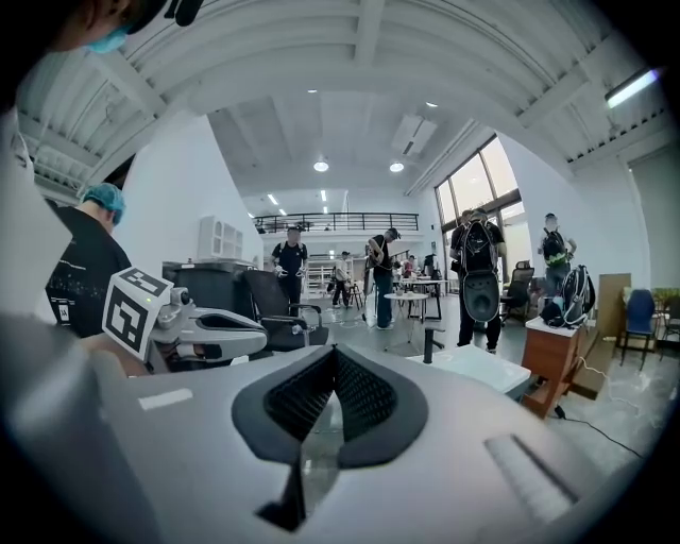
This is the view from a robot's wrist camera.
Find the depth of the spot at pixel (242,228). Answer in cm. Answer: 362.1 centimeters
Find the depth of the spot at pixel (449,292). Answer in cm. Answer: 528.0 centimeters
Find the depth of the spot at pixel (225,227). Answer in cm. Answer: 264.2 centimeters
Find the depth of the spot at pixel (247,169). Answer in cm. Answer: 555.1 centimeters
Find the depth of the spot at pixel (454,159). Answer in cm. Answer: 407.4 centimeters
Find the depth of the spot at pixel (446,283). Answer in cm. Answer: 542.6 centimeters
